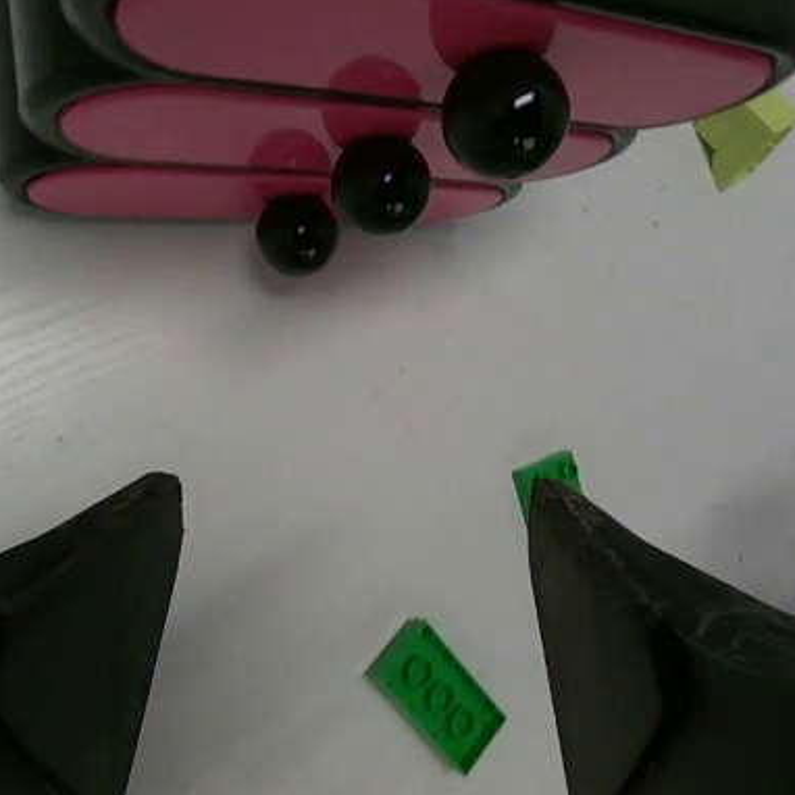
teleop check: sideways distance from claw to the green brick at pixel (x=417, y=671)?
A) left 2.1 cm B) right 2.1 cm

B) right 2.1 cm

What lateral correction lines the TCP up with the black knob at pixel (x=508, y=105)?
A) right 3.4 cm B) left 3.4 cm

A) right 3.4 cm

What forward advance puts the fingertips level with the black knob at pixel (x=508, y=105)?
A) 26.1 cm B) 15.2 cm C) 5.1 cm D) 8.8 cm

D) 8.8 cm

How far away along the pointing direction is the green brick at pixel (x=417, y=671) from the gripper fingertips?
A) 4.9 cm B) 1.2 cm C) 9.7 cm D) 2.4 cm

A) 4.9 cm

